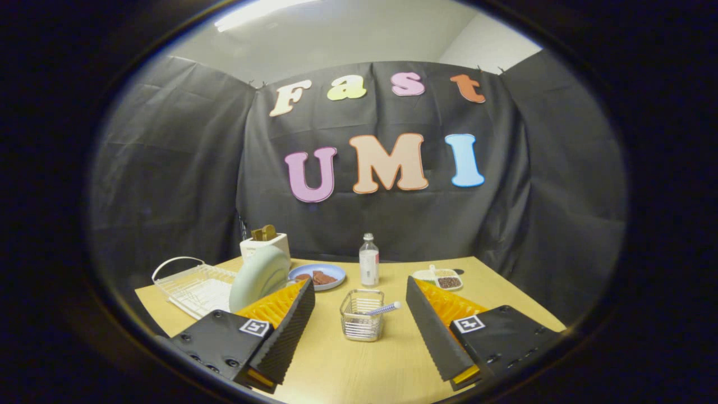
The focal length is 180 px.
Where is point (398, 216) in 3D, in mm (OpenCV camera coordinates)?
(161, 41, 856)

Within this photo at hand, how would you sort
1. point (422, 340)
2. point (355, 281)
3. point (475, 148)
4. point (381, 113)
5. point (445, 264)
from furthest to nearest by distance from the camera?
1. point (381, 113)
2. point (475, 148)
3. point (445, 264)
4. point (355, 281)
5. point (422, 340)

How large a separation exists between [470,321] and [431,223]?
79.6cm

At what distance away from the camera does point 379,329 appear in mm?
289

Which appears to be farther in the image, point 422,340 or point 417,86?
point 417,86

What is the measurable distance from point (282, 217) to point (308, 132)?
0.558 metres

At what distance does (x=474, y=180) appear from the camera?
0.753 metres

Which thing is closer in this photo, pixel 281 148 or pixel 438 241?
pixel 438 241

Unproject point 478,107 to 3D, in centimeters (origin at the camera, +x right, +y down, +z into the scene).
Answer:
(63.4, -65.1, 71.9)

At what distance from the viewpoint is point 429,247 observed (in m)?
0.809

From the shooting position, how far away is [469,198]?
0.755 metres

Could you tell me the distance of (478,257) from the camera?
0.717 m

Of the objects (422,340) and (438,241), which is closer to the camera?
(422,340)

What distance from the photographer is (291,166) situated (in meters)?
0.924

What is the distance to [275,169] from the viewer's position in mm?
937

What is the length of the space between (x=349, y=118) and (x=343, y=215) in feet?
1.946

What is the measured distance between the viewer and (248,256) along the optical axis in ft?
1.621

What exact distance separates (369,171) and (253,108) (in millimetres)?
1063

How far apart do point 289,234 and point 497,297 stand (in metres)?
0.997

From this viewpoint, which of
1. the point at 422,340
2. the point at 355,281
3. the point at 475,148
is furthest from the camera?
the point at 475,148

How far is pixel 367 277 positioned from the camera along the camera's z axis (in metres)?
0.516

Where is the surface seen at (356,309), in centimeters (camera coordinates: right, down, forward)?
(-1.8, 26.6, 36.7)

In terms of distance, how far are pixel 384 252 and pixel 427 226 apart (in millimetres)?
251
